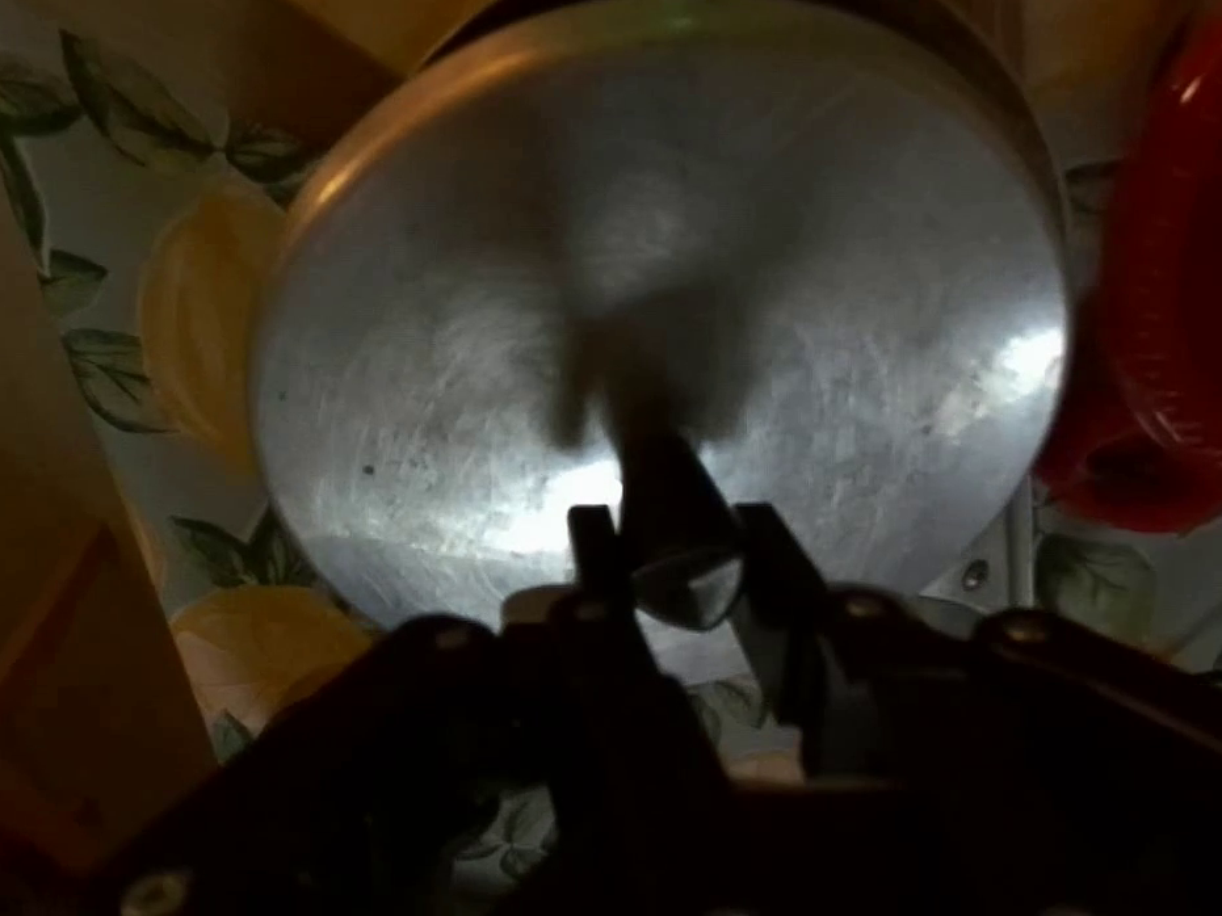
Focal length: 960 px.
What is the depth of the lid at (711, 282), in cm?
15.9
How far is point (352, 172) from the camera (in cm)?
14.9
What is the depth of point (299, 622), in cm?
33.5
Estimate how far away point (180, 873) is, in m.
0.083
